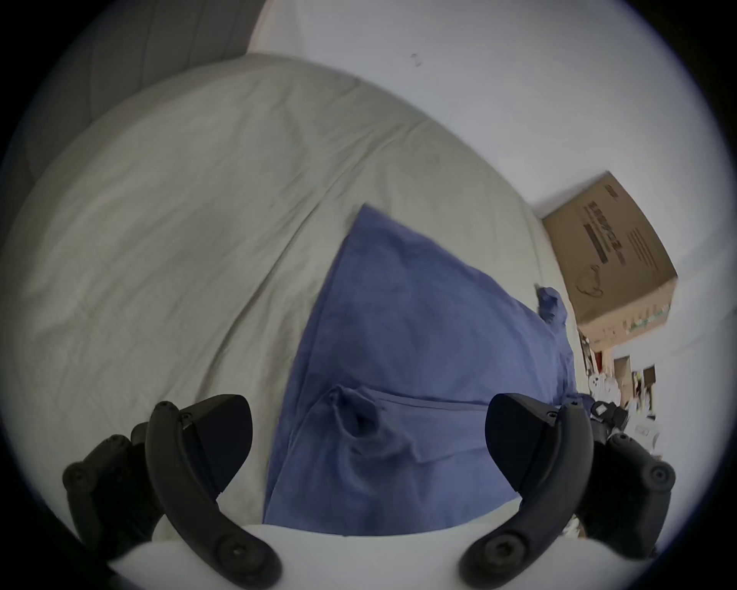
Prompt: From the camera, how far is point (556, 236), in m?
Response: 0.757 metres

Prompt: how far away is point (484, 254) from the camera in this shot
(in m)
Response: 0.320 metres

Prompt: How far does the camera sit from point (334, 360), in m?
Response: 0.153 metres

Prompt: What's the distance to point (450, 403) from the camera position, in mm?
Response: 182 millimetres

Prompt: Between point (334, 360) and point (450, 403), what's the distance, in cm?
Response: 12.0 centimetres

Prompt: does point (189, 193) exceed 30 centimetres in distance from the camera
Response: Nope

